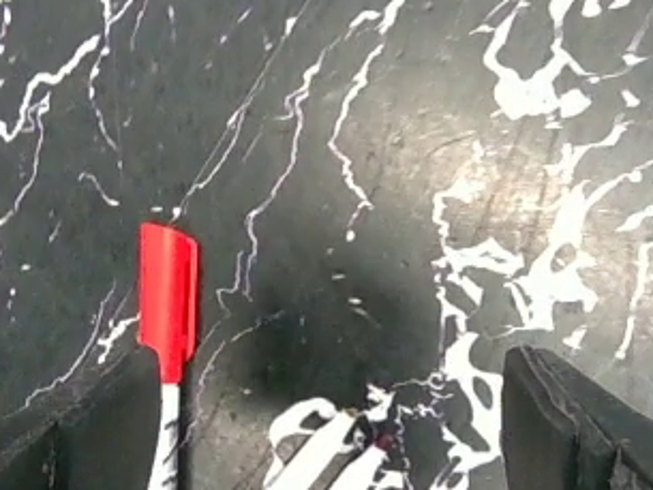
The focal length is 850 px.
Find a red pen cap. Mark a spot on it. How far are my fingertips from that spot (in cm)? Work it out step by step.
Where the fingertips would meet: pixel (330, 361), depth ~ 14.9 cm
Red pen cap: pixel (168, 253), depth ~ 21.8 cm
Forward = object depth - fingertip depth = 21.8 - 14.9 = 6.9 cm
Right of the fingertips ~ -4.6 cm
Down from the fingertips ~ -2.0 cm
Distance = sqrt(forward**2 + right**2 + down**2) = sqrt(6.9**2 + (-4.6)**2 + (-2.0)**2) = 8.5 cm
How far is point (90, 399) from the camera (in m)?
0.110
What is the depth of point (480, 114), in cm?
22.7
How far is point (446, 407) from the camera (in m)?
0.231
